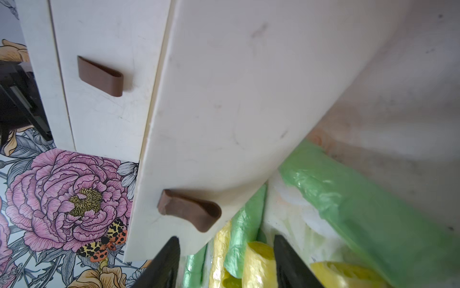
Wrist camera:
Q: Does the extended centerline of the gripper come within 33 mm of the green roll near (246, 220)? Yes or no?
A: no
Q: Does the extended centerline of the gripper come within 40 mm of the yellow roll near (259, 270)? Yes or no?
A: no
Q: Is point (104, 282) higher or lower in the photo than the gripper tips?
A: Point (104, 282) is lower in the photo.
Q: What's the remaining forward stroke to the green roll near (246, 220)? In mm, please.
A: 78 mm more.
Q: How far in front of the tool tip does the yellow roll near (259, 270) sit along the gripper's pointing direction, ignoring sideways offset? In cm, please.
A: 3 cm from the fingertips.
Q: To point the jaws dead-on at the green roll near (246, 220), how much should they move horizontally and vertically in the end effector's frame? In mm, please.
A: The in-plane displacement from the gripper axis to the green roll near (246, 220) amounts to 24 mm right and 70 mm down.
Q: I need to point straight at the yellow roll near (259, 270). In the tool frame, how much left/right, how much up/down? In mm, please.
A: Move the gripper 33 mm right and 83 mm down.
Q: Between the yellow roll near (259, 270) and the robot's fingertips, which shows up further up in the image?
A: In the image, the robot's fingertips appear further up.
